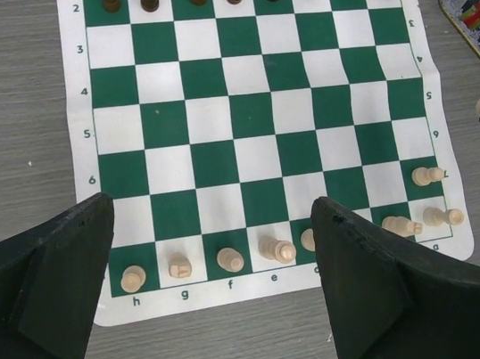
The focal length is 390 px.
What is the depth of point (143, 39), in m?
0.327
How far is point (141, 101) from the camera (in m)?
0.318
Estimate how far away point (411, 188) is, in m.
0.342
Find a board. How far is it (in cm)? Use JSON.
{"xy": [255, 104], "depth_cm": 33.2}
